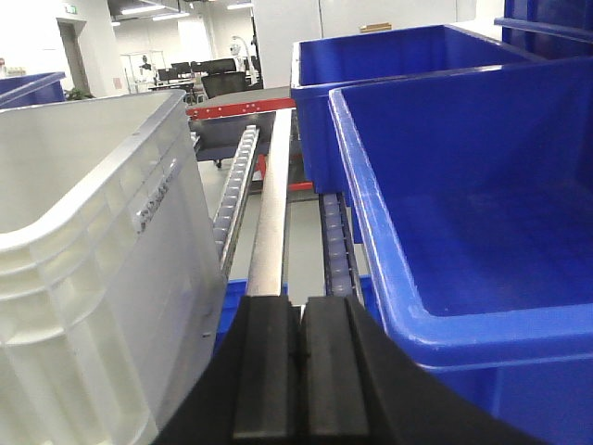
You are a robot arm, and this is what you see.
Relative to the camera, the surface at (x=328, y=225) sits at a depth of 0.56 m.
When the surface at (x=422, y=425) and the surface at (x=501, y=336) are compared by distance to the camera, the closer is the surface at (x=422, y=425).
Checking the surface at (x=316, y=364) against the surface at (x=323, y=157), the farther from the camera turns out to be the surface at (x=323, y=157).
